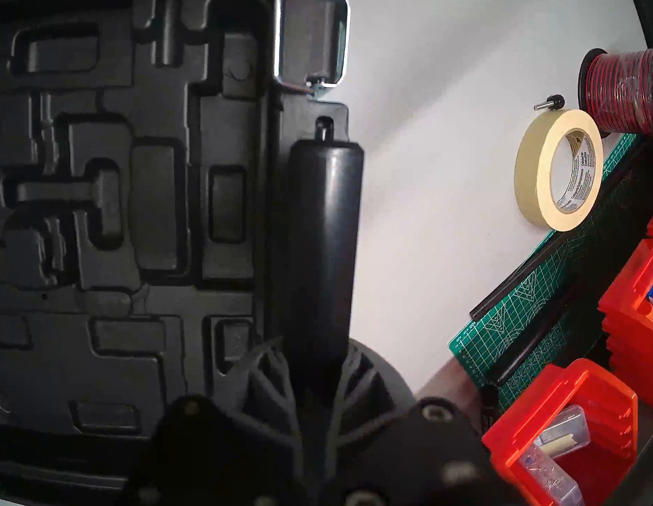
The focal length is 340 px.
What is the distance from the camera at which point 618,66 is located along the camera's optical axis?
0.895 ft

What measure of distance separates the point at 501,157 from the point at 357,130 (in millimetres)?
145

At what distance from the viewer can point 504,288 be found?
32.8 cm

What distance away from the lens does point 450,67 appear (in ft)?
0.806

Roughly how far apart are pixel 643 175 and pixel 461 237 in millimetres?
333

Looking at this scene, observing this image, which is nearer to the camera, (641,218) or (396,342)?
(396,342)

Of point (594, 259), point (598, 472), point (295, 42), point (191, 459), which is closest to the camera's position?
point (191, 459)

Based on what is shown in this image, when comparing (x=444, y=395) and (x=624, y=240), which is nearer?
(x=444, y=395)

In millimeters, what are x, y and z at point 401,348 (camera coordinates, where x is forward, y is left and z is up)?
(301, -67, -85)

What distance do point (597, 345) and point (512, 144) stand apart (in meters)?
0.349

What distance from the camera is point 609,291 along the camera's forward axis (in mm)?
261

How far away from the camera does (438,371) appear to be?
330 millimetres

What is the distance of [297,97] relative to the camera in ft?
0.371

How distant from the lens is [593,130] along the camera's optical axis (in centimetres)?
29.6

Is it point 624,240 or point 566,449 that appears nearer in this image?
point 566,449

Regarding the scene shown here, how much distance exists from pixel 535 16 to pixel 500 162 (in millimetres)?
141

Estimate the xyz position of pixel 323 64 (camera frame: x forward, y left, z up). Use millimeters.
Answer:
(112, 1, 65)

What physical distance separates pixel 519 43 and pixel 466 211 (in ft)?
0.508

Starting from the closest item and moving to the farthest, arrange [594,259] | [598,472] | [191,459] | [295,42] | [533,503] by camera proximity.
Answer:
[191,459], [295,42], [533,503], [598,472], [594,259]

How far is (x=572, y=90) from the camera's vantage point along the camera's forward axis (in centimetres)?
30.6

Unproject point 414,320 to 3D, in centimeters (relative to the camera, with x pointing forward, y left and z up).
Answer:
(29.8, -7.8, -6.0)

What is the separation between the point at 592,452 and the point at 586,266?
21.4 cm

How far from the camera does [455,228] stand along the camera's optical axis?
288 millimetres
